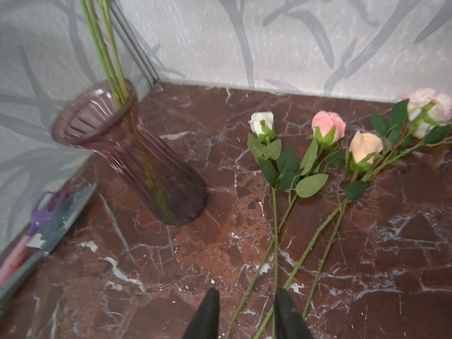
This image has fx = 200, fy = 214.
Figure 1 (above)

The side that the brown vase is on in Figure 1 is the left.
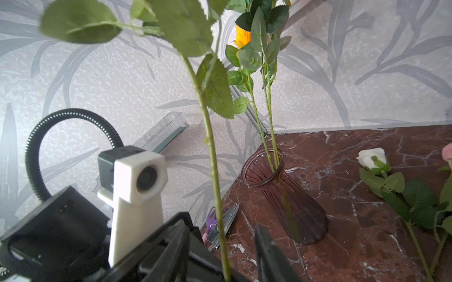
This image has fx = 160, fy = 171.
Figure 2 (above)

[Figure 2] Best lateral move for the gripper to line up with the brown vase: right.
